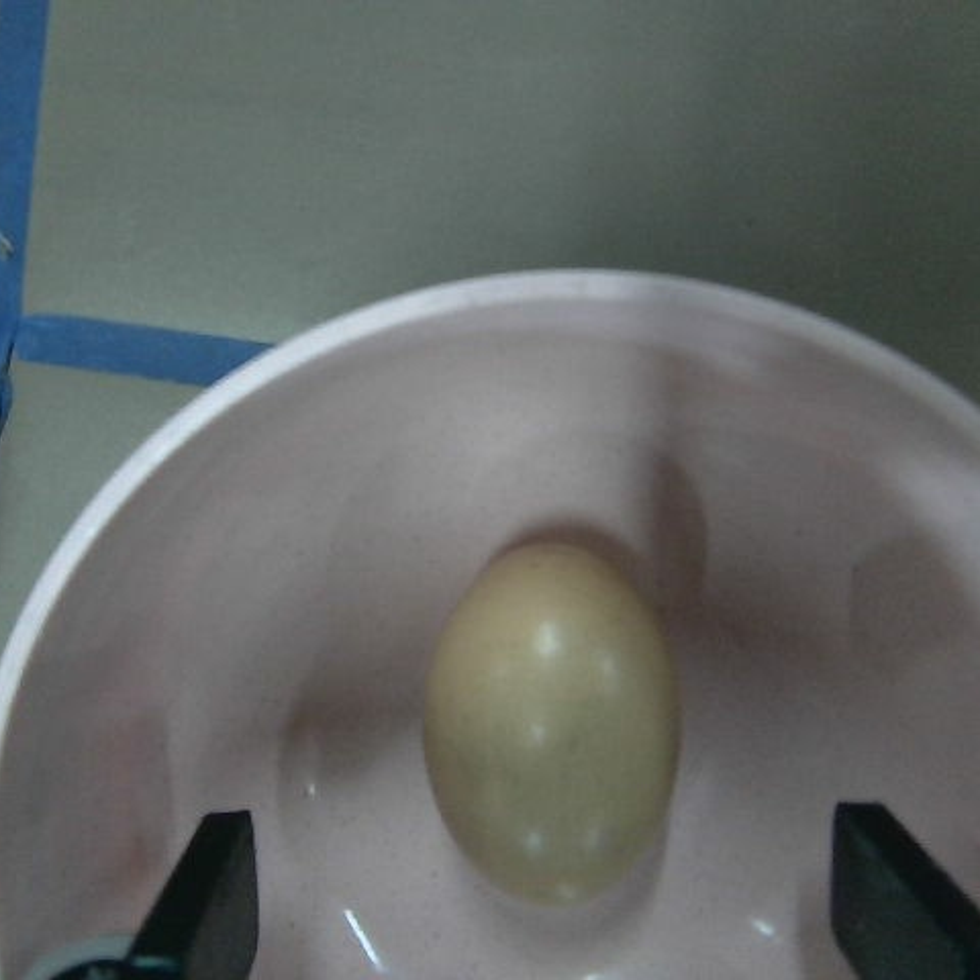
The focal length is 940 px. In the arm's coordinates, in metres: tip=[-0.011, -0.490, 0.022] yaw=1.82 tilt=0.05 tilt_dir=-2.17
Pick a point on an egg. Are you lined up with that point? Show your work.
Egg: at (550, 684)
Going straight down, the gripper lands at: (536, 832)
Error right in the picture ≈ 0.002 m
Error up in the picture ≈ 0.028 m
Picture right, in the arm's axes = (cos(yaw), sin(yaw)) = (cos(1.82), sin(1.82)) = (-0.247, 0.969)
Picture up, in the arm's axes = (-sin(yaw), cos(yaw)) = (-0.969, -0.247)
Move = error right · picture right + error up · picture up = 0.002 · (-0.247, 0.969) + 0.028 · (-0.969, -0.247) = (-0.028, -0.005) m
Goal = tip + move = (-0.011, -0.490) + (-0.028, -0.005) = (-0.039, -0.495) m
Distance to move = √((-0.028)² + (-0.005)²) = 0.028 m
Lined up (within 0.02 m)? 0.028 ≥ 0.02, so no
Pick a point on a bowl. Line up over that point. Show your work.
Bowl: at (880, 591)
Going straight down, the gripper lands at: (536, 832)
Error right in the picture ≈ 0.053 m
Error up in the picture ≈ 0.043 m
Picture right, in the arm's axes = (cos(yaw), sin(yaw)) = (cos(1.82), sin(1.82)) = (-0.247, 0.969)
Picture up, in the arm's axes = (-sin(yaw), cos(yaw)) = (-0.969, -0.247)
Move = error right · picture right + error up · picture up = 0.053 · (-0.247, 0.969) + 0.043 · (-0.969, -0.247) = (-0.055, 0.041) m
Goal = tip + move = (-0.011, -0.490) + (-0.055, 0.041) = (-0.066, -0.449) m
Distance to move = √((-0.055)² + 0.041²) = 0.069 m
Lined up before the move (within 0.02 m)? 0.069 ≥ 0.02, so no
